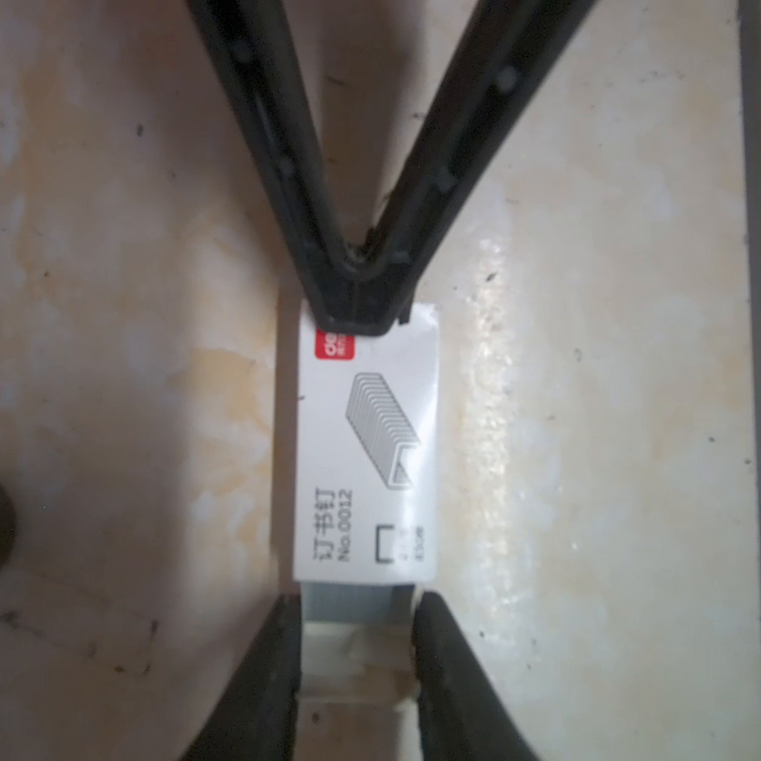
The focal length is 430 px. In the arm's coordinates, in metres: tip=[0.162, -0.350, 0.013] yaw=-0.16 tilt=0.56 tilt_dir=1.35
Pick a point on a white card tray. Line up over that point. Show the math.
White card tray: pixel (352, 664)
Where the gripper would land: (354, 623)
Error right in the picture ≈ -0.001 m
Error up in the picture ≈ -0.006 m
Picture right, in the arm's axes = (cos(yaw), sin(yaw)) = (cos(-0.16), sin(-0.16)) = (0.987, -0.159)
Picture up, in the arm's axes = (-sin(yaw), cos(yaw)) = (0.159, 0.987)
Move = error right × picture right + error up × picture up = -0.001 × (0.987, -0.159) + (-0.006) × (0.159, 0.987) = (-0.002, -0.006) m
Goal = tip + move = (0.162, -0.350) + (-0.002, -0.006) = (0.160, -0.356) m
Length of the move = √((-0.002)² + (-0.006)²) = 0.006 m
Lined up before moving (within 0.02 m)? 0.006 < 0.02, so yes
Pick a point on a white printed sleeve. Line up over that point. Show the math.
White printed sleeve: pixel (371, 444)
Where the gripper would land: (354, 623)
Error right in the picture ≈ 0.003 m
Error up in the picture ≈ 0.036 m
Picture right, in the arm's axes = (cos(yaw), sin(yaw)) = (cos(-0.16), sin(-0.16)) = (0.987, -0.159)
Picture up, in the arm's axes = (-sin(yaw), cos(yaw)) = (0.159, 0.987)
Move = error right × picture right + error up × picture up = 0.003 × (0.987, -0.159) + 0.036 × (0.159, 0.987) = (0.009, 0.035) m
Goal = tip + move = (0.162, -0.350) + (0.009, 0.035) = (0.171, -0.315) m
Length of the move = √(0.009² + 0.035²) = 0.036 m
Lined up before moving (within 0.02 m)? 0.036 ≥ 0.02, so no
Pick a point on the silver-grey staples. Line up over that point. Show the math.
Silver-grey staples: pixel (352, 603)
Where the gripper would land: (354, 623)
Error right in the picture ≈ -0.001 m
Error up in the picture ≈ 0.005 m
Picture right, in the arm's axes = (cos(yaw), sin(yaw)) = (cos(-0.16), sin(-0.16)) = (0.987, -0.159)
Picture up, in the arm's axes = (-sin(yaw), cos(yaw)) = (0.159, 0.987)
Move = error right × picture right + error up × picture up = -0.001 × (0.987, -0.159) + 0.005 × (0.159, 0.987) = (0.000, 0.005) m
Goal = tip + move = (0.162, -0.350) + (0.000, 0.005) = (0.162, -0.345) m
Length of the move = √(0.000² + 0.005²) = 0.005 m
Lined up before moving (within 0.02 m)? 0.005 < 0.02, so yes
